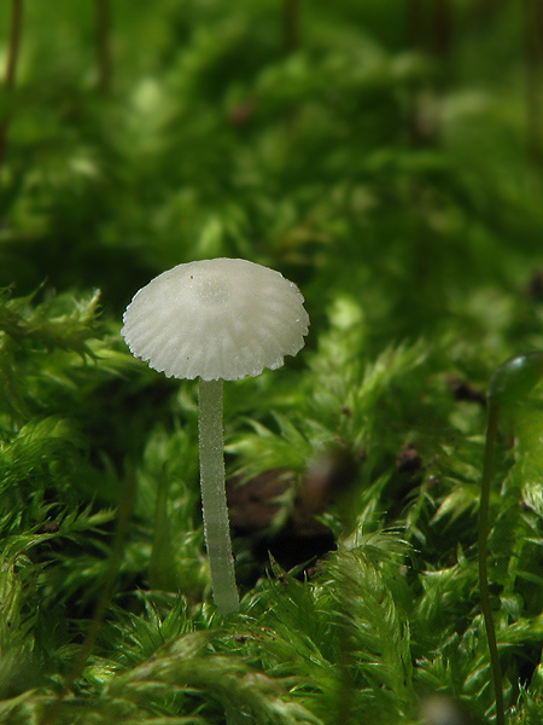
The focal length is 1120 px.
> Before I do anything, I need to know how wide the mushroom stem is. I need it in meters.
0.001 m
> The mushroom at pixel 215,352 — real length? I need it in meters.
0.015 m
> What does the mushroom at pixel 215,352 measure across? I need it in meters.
0.007 m
